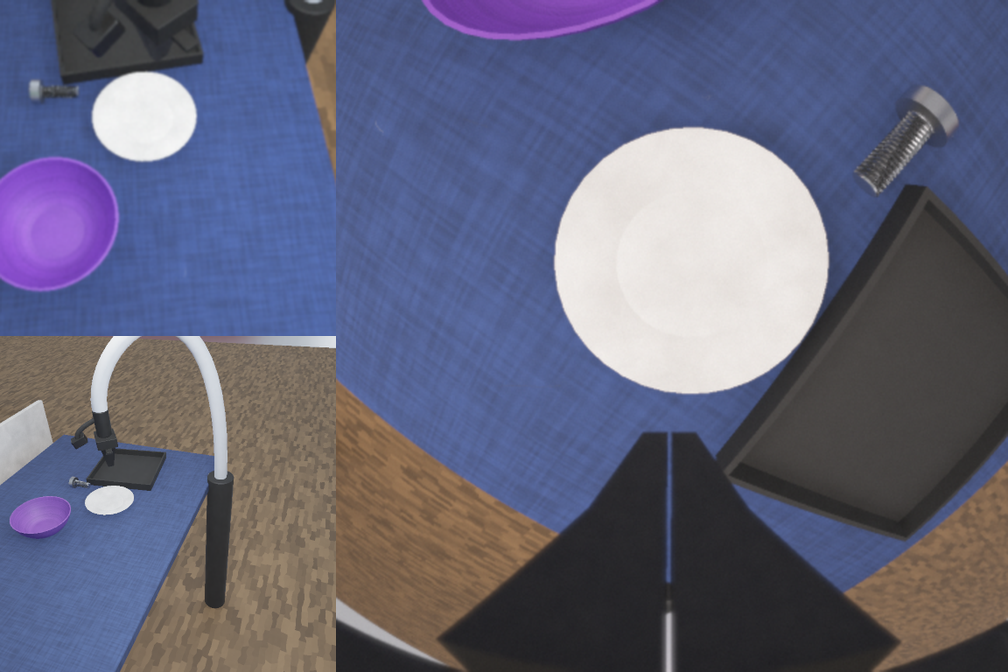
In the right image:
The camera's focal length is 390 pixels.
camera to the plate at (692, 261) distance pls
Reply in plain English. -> The range from the camera to the plate at (692, 261) is 0.220 m.
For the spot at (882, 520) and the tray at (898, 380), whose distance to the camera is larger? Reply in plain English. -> Given the spot at (882, 520) and the tray at (898, 380), the farther one from the lens is the spot at (882, 520).
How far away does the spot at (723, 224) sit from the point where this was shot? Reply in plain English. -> Looking through the camera, the spot at (723, 224) is about 0.211 m away.
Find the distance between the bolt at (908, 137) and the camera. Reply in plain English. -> The bolt at (908, 137) has a depth from the camera of 0.164 m.
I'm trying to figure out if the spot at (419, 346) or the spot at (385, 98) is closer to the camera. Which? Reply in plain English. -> Comparing how far the spot at (419, 346) and the spot at (385, 98) are from the camera, the nearer is the spot at (385, 98).
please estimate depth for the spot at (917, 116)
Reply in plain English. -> The picture puts the spot at (917, 116) at a depth of 0.160 m.
